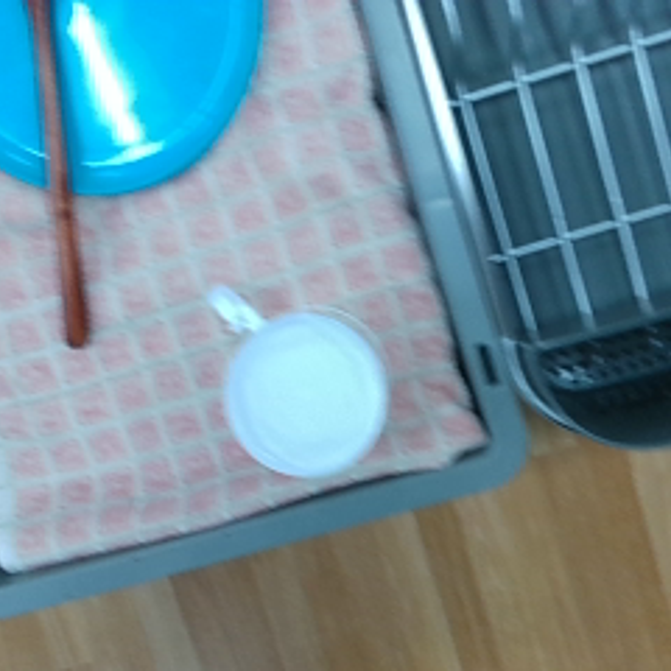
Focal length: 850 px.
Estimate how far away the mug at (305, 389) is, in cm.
35.0
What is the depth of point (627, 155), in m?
0.46
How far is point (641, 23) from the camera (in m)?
0.46
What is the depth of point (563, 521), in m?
0.53
